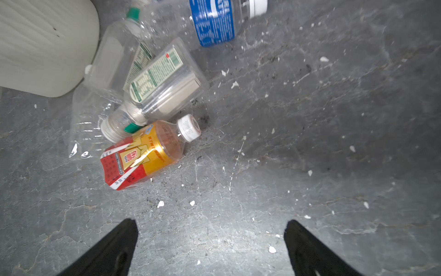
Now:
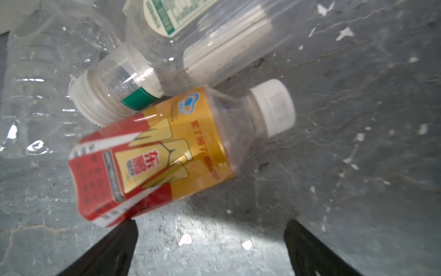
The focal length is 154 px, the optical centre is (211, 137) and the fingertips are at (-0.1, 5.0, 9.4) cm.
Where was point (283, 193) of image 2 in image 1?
[209, 171]
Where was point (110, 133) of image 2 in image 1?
[118, 145]
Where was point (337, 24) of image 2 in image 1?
[231, 79]
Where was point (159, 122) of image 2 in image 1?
[137, 138]
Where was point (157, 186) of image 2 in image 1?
[137, 166]
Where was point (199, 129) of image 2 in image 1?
[151, 140]
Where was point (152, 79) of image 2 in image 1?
[137, 118]
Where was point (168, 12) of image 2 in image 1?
[138, 93]
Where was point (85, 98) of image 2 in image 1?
[107, 129]
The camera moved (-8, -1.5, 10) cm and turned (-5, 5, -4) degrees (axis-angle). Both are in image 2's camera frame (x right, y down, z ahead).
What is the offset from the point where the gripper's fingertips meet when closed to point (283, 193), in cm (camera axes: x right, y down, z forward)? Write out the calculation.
Same point in image 1: (209, 171)
Lens distortion: small
With the camera's turn undone = (209, 171) rotated by (5, -5, 4) degrees = (194, 157)
Parallax in x = 194 − 283 = -89 px
Pixels from centre = 194 − 211 = -17 px
Depth = (focal length × move right − pixels from centre × move ahead) ÷ parallax = (154 × (-8) − (-17) × 10) ÷ (-89) = (-1232 − (-170)) ÷ (-89) = -1062 ÷ (-89) = 11.9 cm
Right of the camera ≈ 5.6 cm
Down from the camera ≈ 4.0 cm
Offset = (right, down, depth) − fingertips = (5.6, 4.0, 11.9) − (-0.1, 5.0, 9.4) = (5.7, -1.0, 2.5) cm
If I closed now, would that point be between the fingertips? no
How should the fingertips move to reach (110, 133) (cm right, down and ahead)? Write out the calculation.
Same point in image 1: (118, 145)
Lens distortion: small, but non-square pixels can throw off triangulation
Depth by eye ≈ 8.9 cm
Right of the camera = (x − centre x) × depth ÷ focal length = (110 − 211) × 8.9 ÷ 154 = -5.8 cm
Down from the camera = (y − centre y) × depth ÷ focal length = (133 − 137) × 8.9 ÷ 154 = -0.2 cm
Offset = (right, down, depth) − fingertips = (-5.8, -0.2, 8.9) − (-0.1, 5.0, 9.4) = (-5.7, -5.2, -0.5) cm
If I closed now, would that point be between the fingertips? no
